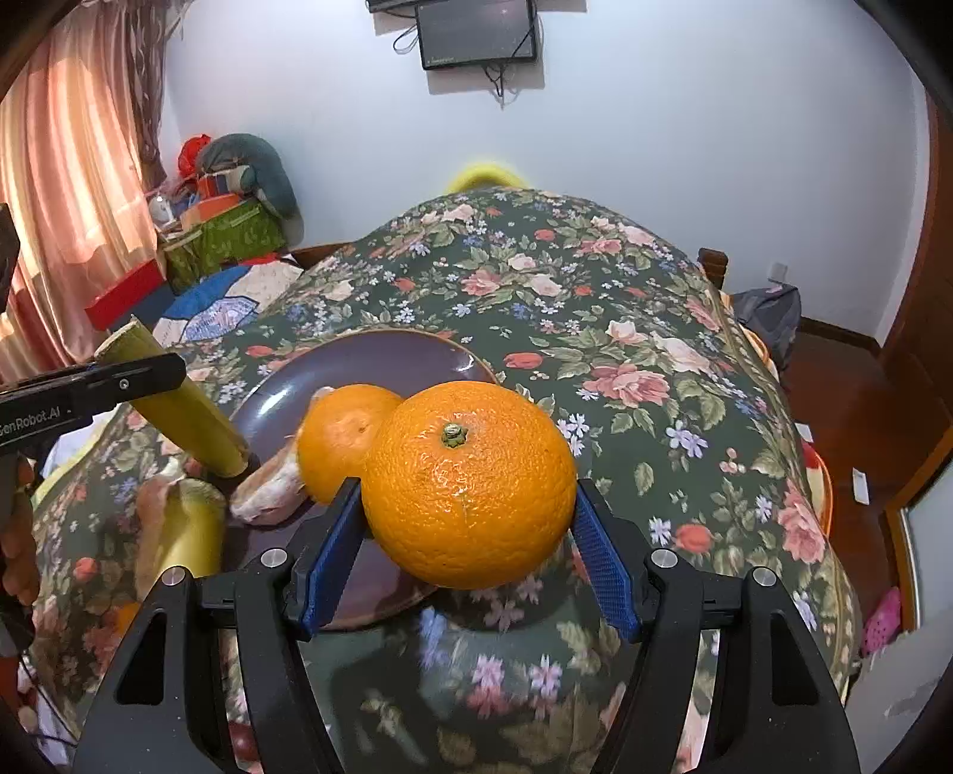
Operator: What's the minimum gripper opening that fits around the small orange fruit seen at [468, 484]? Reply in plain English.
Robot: A grasp on the small orange fruit seen at [468, 484] requires a jaw opening of about 0.060 m.
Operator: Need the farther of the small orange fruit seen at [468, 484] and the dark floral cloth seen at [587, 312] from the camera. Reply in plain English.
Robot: Checking the small orange fruit seen at [468, 484] against the dark floral cloth seen at [587, 312], the farther from the camera turns out to be the dark floral cloth.
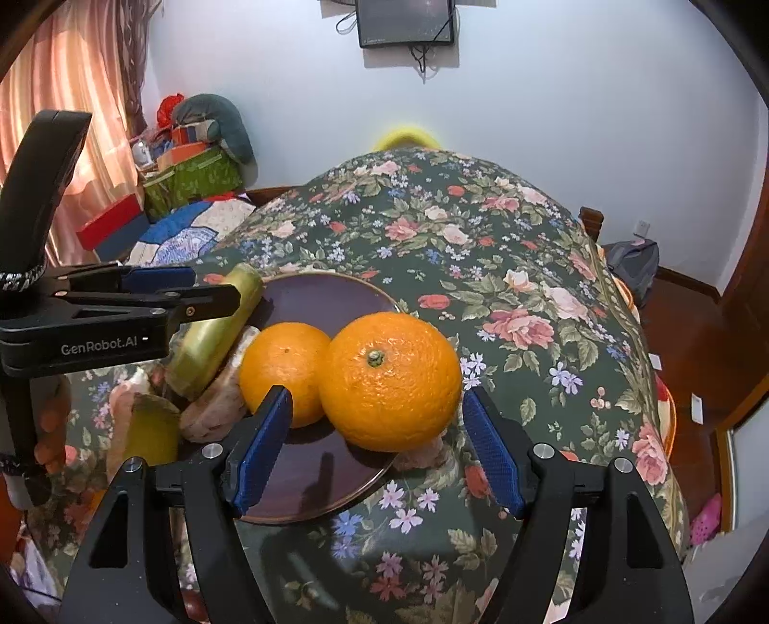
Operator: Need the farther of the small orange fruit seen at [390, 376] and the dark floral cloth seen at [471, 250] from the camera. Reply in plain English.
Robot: Checking the small orange fruit seen at [390, 376] against the dark floral cloth seen at [471, 250], the farther from the camera turns out to be the dark floral cloth.
